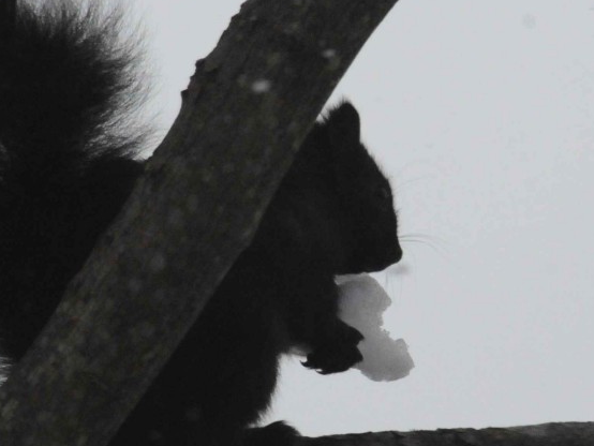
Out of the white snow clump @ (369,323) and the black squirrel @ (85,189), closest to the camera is the black squirrel.
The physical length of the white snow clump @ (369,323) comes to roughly 6.4 cm.
